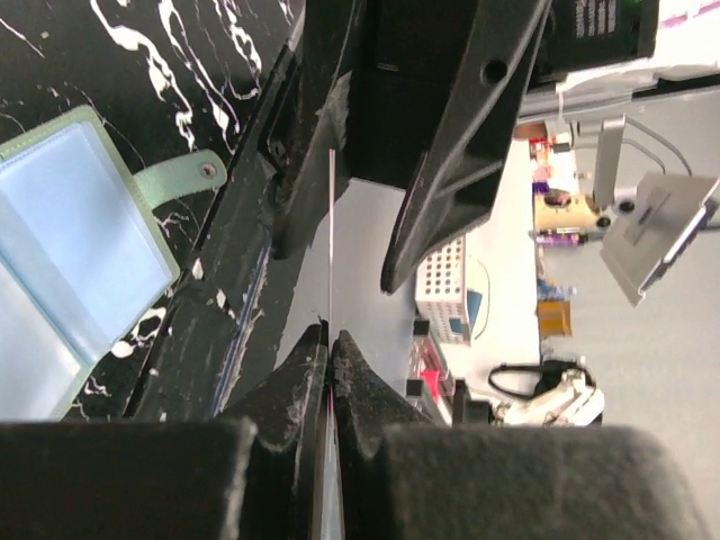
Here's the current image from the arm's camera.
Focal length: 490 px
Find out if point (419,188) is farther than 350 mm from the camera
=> no
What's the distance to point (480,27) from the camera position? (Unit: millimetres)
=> around 161 mm
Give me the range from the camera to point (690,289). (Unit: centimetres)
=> around 282.0 cm
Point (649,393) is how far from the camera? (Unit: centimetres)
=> around 267.0 cm
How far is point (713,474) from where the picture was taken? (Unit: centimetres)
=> around 250.3 cm
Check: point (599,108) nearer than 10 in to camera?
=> no
